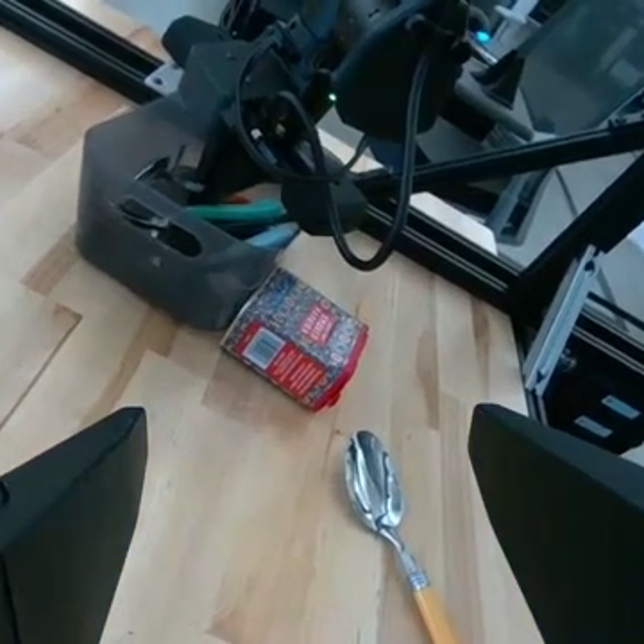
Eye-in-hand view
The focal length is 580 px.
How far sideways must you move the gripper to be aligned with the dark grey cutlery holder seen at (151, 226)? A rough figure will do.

8 cm left

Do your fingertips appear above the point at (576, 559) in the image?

yes

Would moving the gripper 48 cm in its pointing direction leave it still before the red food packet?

no

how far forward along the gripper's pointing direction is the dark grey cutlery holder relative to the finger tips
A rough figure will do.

roughly 25 cm

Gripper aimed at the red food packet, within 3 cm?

no

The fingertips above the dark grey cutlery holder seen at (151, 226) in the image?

no

